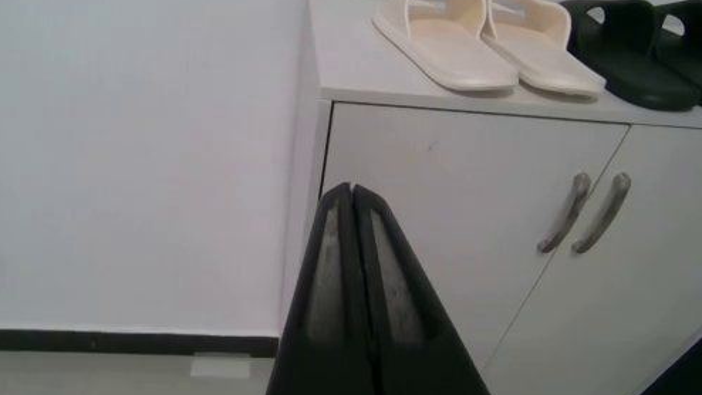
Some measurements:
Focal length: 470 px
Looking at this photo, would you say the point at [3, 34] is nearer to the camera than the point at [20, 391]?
yep
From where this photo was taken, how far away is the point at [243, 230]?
It's 69.3 centimeters away.
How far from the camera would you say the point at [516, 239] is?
It's roughly 42.1 centimeters from the lens.
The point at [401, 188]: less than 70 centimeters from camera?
yep
